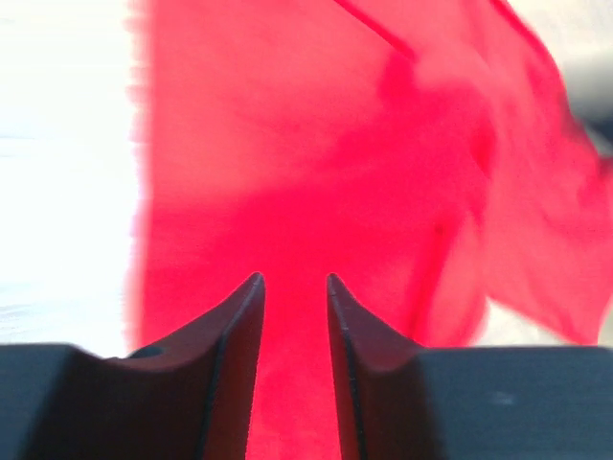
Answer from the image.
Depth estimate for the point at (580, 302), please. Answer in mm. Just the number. 360
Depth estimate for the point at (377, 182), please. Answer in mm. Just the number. 282
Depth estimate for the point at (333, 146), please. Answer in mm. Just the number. 271
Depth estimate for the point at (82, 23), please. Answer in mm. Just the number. 219
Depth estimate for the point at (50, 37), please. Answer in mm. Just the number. 214
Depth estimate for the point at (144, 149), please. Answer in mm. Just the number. 232
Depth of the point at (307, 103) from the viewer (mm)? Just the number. 265
